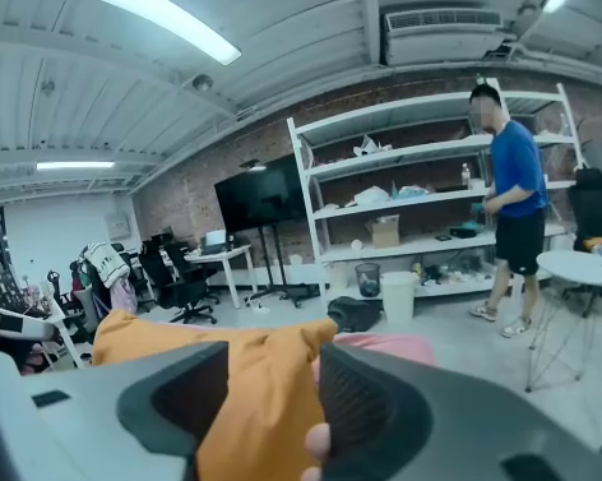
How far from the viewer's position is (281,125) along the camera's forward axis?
2.409 meters

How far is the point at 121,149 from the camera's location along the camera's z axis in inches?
93.46

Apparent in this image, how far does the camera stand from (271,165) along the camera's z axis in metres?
2.106

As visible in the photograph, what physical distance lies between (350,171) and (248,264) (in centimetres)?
187.1

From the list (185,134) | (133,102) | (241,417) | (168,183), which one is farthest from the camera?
(168,183)

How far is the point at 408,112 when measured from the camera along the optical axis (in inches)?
62.27

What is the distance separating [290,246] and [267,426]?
2570mm

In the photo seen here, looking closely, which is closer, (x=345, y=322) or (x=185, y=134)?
(x=345, y=322)

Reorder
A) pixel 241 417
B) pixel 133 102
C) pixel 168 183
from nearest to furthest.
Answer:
pixel 241 417 → pixel 133 102 → pixel 168 183

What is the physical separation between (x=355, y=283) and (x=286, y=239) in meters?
1.109

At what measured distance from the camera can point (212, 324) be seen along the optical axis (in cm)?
199.4

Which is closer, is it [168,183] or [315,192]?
[315,192]

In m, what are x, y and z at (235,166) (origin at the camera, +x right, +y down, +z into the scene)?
(-0.982, -1.143, 2.739)

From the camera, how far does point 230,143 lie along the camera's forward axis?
2.700m

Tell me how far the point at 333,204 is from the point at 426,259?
1.259m

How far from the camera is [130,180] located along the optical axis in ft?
11.373

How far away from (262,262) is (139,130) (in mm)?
2835

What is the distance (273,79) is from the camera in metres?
2.119

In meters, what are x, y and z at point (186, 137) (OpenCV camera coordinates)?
(-2.009, -1.904, 2.895)

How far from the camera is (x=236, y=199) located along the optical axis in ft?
7.671

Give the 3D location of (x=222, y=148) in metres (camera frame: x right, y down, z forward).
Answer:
(-1.217, -1.482, 2.758)

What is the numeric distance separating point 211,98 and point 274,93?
3.016 feet

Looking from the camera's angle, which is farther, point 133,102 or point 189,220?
point 189,220
